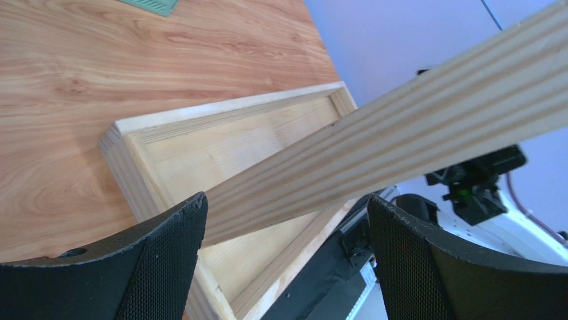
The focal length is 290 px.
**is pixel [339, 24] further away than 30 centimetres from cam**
Yes

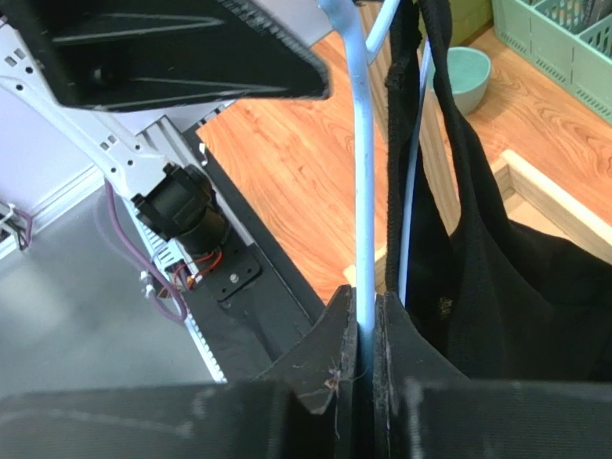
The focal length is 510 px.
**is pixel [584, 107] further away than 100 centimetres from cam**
No

